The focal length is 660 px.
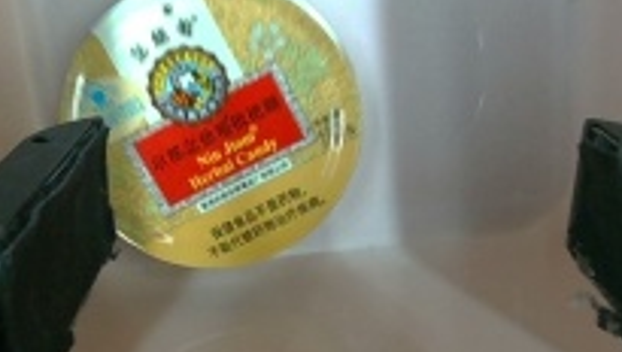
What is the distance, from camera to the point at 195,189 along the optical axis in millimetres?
152

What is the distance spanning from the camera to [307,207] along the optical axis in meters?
0.156

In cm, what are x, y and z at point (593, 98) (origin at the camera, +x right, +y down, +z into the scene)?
(7.4, -2.1, 17.5)

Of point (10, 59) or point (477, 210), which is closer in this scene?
point (10, 59)

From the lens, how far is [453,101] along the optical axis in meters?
0.175

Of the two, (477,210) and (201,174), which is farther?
(477,210)

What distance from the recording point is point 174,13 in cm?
13.9

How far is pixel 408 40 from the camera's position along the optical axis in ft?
0.554

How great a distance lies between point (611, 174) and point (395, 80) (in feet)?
0.301

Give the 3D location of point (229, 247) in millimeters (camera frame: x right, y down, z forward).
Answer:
(-20, 17, 157)

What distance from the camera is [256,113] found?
14.8 cm

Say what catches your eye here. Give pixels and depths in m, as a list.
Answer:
- tin (213, 116): 0.147 m

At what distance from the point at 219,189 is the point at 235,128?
0.049 feet

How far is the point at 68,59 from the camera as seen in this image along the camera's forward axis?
164 millimetres

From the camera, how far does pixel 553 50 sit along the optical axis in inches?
6.75

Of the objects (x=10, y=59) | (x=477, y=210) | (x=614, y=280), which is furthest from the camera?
(x=477, y=210)

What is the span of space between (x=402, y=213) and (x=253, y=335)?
5.5 centimetres

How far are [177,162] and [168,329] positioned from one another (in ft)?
0.132
